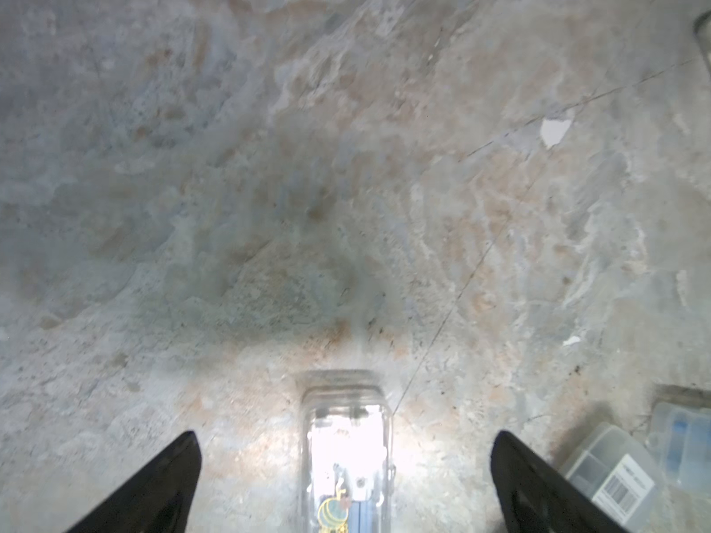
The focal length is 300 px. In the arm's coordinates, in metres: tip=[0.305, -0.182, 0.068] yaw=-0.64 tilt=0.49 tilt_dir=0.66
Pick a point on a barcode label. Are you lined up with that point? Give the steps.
Barcode label: pixel (628, 485)
Where the gripper would land: (330, 377)
Offset right in the picture: about 0.156 m
Offset up in the picture: about -0.055 m
Picture right, in the arm's axes = (cos(yaw), sin(yaw)) = (cos(-0.64), sin(-0.64)) = (0.802, -0.597)
Picture up, in the arm's axes = (-sin(yaw), cos(yaw)) = (0.597, 0.802)
Move = offset right * picture right + offset up * picture up = 0.156 * (0.802, -0.597) + (-0.055) * (0.597, 0.802) = (0.092, -0.137) m
New position = tip + move = (0.305, -0.182) + (0.092, -0.137) = (0.397, -0.319) m
Length of the move = sqrt(0.092^2 + (-0.137)^2) = 0.165 m
Lined up (within 0.02 m)? 0.165 >= 0.02, so no
